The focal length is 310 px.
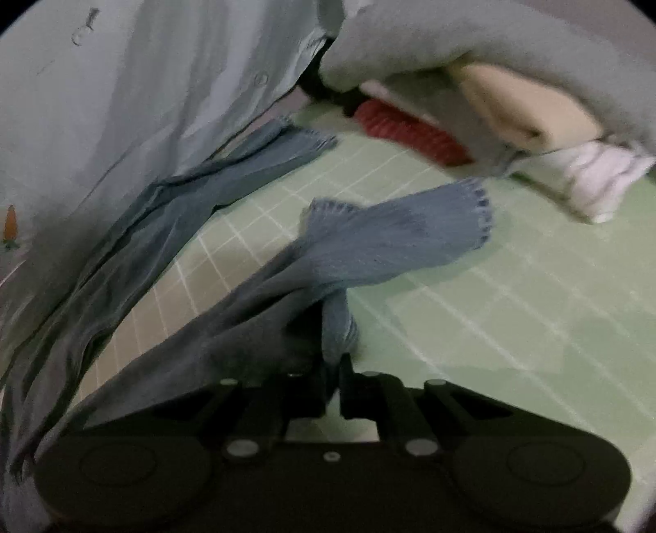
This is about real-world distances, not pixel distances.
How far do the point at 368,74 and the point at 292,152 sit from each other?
176mm

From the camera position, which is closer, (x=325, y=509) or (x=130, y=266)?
(x=325, y=509)

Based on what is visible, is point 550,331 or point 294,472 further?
point 550,331

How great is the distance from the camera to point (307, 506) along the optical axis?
40mm

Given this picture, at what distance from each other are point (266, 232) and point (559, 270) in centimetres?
28.5

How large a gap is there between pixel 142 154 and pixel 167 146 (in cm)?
4.3

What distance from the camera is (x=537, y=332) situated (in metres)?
0.178

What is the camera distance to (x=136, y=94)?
27.9 cm

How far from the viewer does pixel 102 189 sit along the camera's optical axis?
33.2 centimetres

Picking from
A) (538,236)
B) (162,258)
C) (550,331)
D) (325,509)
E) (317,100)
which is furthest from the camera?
(317,100)

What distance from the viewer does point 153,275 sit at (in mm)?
323

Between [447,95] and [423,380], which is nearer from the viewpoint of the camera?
[423,380]

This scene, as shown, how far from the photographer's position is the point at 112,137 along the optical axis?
295mm

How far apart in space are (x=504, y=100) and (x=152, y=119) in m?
0.426

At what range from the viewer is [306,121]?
478mm

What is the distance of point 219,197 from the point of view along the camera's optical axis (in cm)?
37.4

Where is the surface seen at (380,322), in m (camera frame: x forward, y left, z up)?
(0.220, -0.033, -0.028)

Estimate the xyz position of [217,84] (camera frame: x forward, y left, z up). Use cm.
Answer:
(36.4, 17.7, 30.3)

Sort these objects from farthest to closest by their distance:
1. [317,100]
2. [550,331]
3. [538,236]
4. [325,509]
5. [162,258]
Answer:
[317,100], [162,258], [538,236], [550,331], [325,509]

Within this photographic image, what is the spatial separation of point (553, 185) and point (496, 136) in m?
0.072

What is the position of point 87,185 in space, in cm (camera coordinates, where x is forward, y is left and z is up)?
(30.8, 34.9, 14.0)

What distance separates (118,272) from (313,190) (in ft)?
0.914

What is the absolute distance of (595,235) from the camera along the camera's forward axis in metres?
0.203
